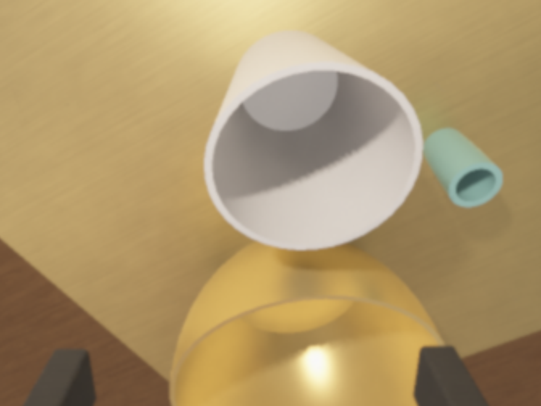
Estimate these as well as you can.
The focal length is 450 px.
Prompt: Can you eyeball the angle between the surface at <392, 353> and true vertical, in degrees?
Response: About 18 deg.

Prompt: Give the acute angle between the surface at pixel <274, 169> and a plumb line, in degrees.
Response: About 9 deg.

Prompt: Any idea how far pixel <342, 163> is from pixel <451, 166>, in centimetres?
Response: About 7.0 centimeters.

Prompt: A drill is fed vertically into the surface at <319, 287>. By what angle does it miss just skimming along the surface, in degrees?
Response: About 0 deg.

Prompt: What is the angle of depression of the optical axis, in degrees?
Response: About 53 deg.

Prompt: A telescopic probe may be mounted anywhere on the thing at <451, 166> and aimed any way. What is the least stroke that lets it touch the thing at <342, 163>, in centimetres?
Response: About 6.0 centimeters.

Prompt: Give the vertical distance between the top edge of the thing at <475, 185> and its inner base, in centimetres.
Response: About 4.3 centimeters.

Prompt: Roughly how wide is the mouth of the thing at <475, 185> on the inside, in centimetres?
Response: About 2.3 centimeters.

